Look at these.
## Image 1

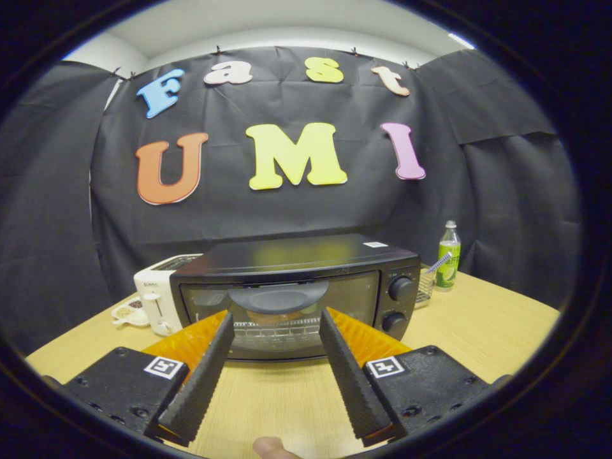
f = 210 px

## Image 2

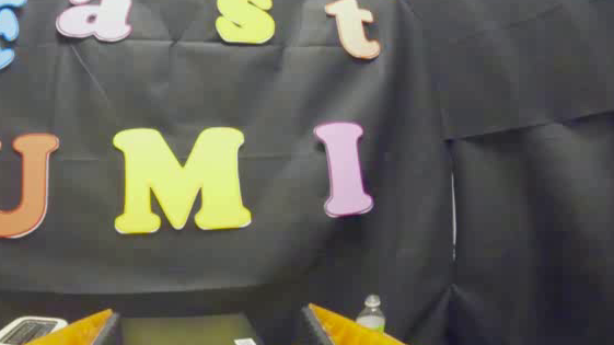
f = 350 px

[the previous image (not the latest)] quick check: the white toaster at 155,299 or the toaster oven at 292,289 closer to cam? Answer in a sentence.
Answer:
The nearer one is the toaster oven.
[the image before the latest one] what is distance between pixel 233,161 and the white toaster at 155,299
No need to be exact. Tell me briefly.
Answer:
Best guess: 54cm.
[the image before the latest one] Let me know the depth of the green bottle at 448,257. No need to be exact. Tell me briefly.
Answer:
About 38cm.
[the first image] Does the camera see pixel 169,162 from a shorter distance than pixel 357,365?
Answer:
No
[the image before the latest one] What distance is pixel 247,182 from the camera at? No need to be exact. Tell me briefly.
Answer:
Approximately 62cm.
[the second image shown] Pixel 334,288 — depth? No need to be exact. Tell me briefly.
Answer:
Somewhere near 94cm.
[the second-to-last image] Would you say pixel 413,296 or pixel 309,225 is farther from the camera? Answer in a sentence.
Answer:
Pixel 309,225 sits farther back.
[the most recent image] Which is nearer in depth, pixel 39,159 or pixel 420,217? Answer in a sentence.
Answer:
Pretty sure it's pixel 39,159.
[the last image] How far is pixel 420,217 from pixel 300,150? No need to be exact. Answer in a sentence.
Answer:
It comes to 45cm.
